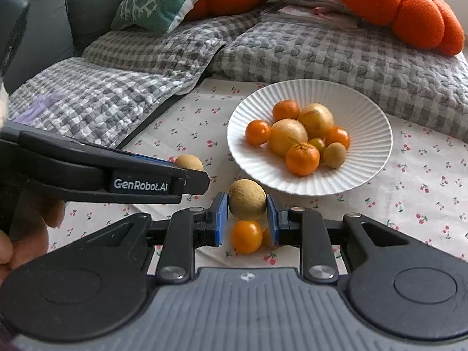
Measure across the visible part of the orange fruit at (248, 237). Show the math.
True span ~ 3.2 cm
Opposite edges: (230, 237), (263, 238)
Apparent span = sqrt((263 - 230)**2 + (238 - 237)**2) = 33 px
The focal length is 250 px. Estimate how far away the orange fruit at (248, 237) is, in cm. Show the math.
Distance from the camera = focal length * true span / apparent span = 250 * 3.2 / 33 = 24.2 cm
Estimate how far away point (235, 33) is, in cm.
55.7
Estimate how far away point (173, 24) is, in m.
0.497
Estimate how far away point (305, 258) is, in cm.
6.4
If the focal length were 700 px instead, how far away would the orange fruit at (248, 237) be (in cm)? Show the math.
Distance from the camera = focal length * true span / apparent span = 700 * 3.2 / 33 = 67.9 cm
